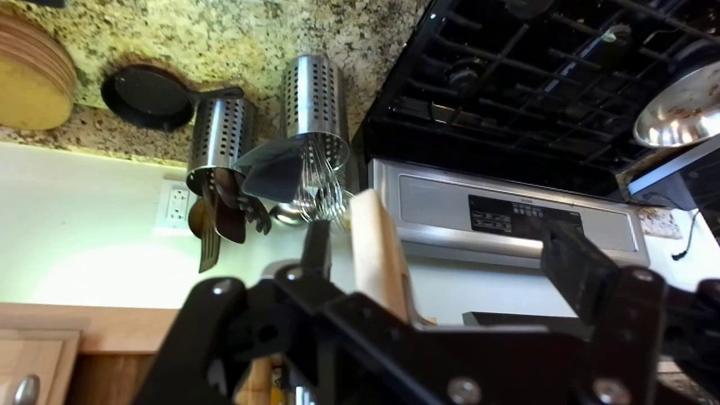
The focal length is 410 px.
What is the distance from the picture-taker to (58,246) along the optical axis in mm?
693

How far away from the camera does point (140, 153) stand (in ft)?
2.654

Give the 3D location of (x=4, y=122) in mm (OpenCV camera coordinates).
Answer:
(-627, -142, 724)

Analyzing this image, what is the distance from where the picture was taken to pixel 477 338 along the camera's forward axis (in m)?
0.094

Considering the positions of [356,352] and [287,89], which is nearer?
[356,352]

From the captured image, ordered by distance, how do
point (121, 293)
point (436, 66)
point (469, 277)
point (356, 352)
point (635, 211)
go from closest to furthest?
1. point (356, 352)
2. point (121, 293)
3. point (436, 66)
4. point (469, 277)
5. point (635, 211)

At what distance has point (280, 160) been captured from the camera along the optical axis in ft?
2.133

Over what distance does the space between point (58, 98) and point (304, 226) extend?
461mm

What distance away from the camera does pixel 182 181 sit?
0.825 metres

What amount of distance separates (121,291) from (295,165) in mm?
364

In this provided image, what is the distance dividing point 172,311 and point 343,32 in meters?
0.530

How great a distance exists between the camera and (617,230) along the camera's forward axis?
1.028 meters

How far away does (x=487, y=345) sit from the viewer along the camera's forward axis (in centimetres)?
9.2

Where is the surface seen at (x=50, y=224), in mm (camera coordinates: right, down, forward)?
(-532, 35, 705)

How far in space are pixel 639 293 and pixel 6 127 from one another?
0.959m

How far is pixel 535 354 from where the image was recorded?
0.089m

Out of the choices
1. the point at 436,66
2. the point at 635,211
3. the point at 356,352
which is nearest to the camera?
the point at 356,352

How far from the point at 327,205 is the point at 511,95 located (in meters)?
0.447

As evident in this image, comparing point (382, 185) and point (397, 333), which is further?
point (382, 185)

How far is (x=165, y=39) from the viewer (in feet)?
2.305

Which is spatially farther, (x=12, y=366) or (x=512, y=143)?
(x=512, y=143)

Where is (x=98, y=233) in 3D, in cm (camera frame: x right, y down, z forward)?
(-46.4, 5.2, 72.5)

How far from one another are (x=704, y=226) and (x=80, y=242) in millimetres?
1825
